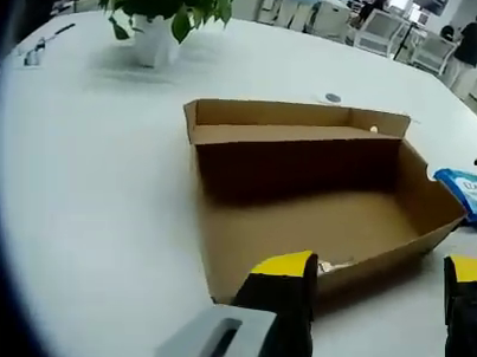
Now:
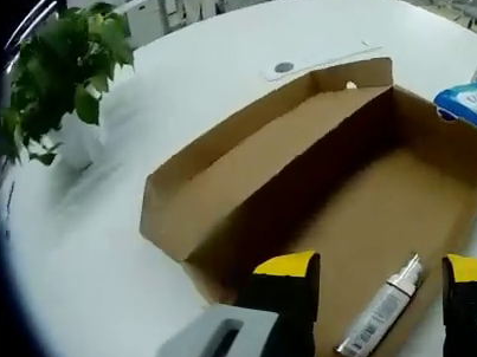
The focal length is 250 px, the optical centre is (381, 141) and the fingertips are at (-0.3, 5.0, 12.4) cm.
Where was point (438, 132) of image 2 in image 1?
[423, 190]
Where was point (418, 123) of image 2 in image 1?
[412, 180]
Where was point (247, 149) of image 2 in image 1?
[276, 127]
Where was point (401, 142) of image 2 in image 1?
[391, 188]
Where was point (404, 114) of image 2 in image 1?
[404, 170]
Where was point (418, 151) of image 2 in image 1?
[401, 200]
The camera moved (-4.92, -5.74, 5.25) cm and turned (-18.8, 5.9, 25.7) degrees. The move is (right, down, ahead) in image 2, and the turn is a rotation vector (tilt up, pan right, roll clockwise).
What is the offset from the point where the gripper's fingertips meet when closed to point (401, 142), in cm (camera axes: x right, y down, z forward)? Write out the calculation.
Same point in image 1: (391, 188)
Lens distortion: small
Corrected for the turn = (391, 188) rotated by (18.8, -5.9, -25.7) degrees = (367, 105)
Shift in y = 105 - 142 = -37 px
Pixels from centre = 105 - 141 = -36 px
Depth = (focal length * move down - pixels from centre * move ahead) / shift = (250 * (-5.74) - (-36) * 5.25) / (-37) = (-1435 - (-189)) / (-37) = -1246 / (-37) = 33.7 cm
Right of the camera = (x - centre x) * depth / focal length = (401 - 381) * 33.7 / 250 = 2.7 cm
Down from the camera = (y - centre y) * depth / focal length = (142 - 141) * 33.7 / 250 = 0.1 cm
From the fingertips = (right, down, depth) - fingertips = (2.7, 0.1, 33.7) - (-0.3, 5.0, 12.4) = (3.0, -4.9, 21.3) cm
Is that point where the fingertips would close? no
